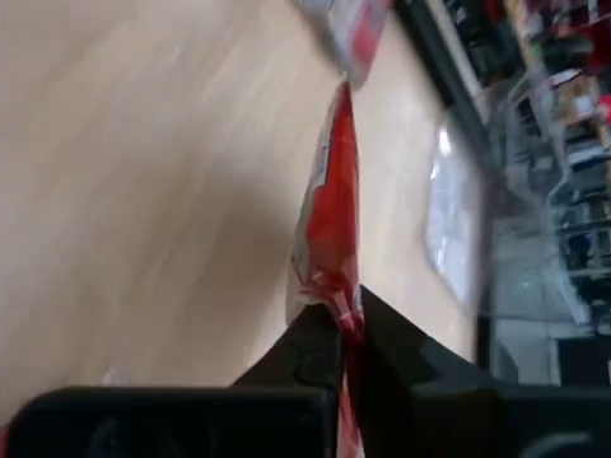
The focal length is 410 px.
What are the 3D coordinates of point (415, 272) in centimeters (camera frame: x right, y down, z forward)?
(9.7, 3.9, 36.6)

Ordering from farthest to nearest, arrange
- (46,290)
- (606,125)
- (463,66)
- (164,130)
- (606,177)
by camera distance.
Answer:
(606,125) > (606,177) > (463,66) > (164,130) > (46,290)

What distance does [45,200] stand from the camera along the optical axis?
0.466ft

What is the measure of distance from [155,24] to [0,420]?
0.173 meters

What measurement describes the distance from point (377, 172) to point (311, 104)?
8.9 cm

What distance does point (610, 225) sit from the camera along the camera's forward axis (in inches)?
131.87

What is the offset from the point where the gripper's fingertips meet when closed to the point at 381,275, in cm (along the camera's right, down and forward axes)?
(4.9, 1.6, 20.7)

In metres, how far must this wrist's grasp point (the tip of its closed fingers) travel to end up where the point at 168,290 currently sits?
0.092

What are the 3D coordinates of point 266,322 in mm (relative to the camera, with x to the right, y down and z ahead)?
(-20, 49, 214)

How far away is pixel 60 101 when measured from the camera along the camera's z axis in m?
0.152

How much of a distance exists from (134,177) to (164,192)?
0.049 ft

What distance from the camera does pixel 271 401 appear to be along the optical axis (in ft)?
0.114

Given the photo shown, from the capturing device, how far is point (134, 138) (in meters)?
0.174

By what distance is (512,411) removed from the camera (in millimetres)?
36

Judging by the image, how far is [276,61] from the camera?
0.263 m

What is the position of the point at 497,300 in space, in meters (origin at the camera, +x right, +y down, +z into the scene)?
(0.225, 0.085, 0.488)

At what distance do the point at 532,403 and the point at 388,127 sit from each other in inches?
14.23

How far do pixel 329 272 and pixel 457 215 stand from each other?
420mm

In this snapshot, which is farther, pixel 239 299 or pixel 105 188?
pixel 239 299

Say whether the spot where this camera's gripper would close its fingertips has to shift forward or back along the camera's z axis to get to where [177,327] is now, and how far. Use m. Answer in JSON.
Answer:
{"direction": "forward", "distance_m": 0.064}

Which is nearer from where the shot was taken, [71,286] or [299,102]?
[71,286]

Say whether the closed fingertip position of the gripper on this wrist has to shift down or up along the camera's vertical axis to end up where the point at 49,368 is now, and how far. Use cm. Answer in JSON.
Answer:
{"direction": "down", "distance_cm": 2.7}

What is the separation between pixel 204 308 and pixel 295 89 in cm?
16.1

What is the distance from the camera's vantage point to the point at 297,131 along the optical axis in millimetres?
266

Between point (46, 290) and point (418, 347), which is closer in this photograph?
point (418, 347)

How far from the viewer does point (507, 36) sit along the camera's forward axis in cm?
257.7

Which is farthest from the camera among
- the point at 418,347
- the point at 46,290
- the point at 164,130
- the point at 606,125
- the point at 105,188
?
the point at 606,125
